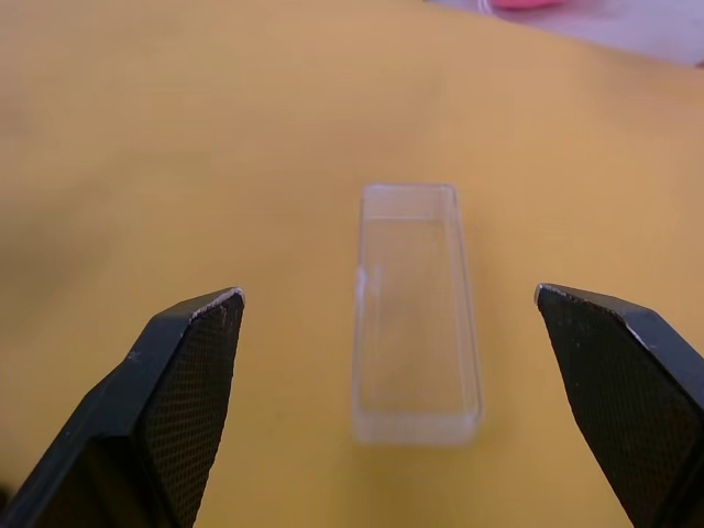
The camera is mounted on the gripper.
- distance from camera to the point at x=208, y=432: 78 millimeters
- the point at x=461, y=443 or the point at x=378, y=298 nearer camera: The point at x=461, y=443
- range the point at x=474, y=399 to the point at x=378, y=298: 48 millimeters
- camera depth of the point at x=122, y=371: 63 millimeters
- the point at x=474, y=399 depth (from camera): 127 millimeters
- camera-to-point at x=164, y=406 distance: 61 millimeters
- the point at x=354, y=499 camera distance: 108 millimeters
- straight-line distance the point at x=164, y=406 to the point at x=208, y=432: 21 millimeters
